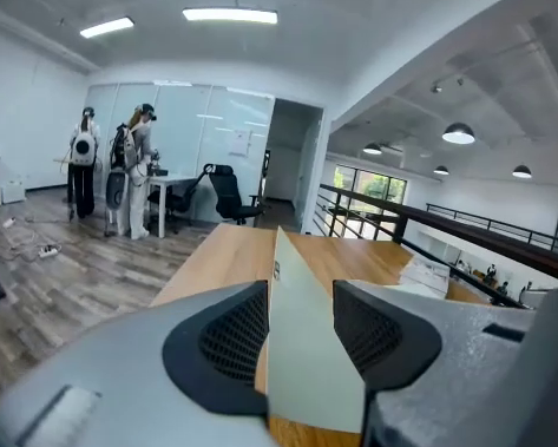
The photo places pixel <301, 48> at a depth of 2.14 m.
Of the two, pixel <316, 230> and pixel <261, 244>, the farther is pixel <316, 230>.
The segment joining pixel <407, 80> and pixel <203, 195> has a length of 3.19 m.
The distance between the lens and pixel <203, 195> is 2.93 m.
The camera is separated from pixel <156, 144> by 2.58 m.
